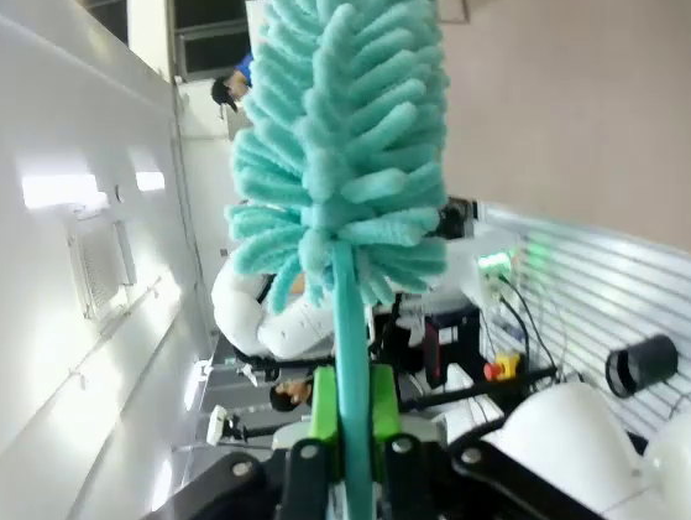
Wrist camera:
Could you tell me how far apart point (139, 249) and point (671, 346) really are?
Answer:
164.0 inches
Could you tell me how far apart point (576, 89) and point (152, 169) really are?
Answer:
190.4 inches
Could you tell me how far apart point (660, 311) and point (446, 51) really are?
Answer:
26.8 inches
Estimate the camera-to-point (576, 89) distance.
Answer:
20.5 inches
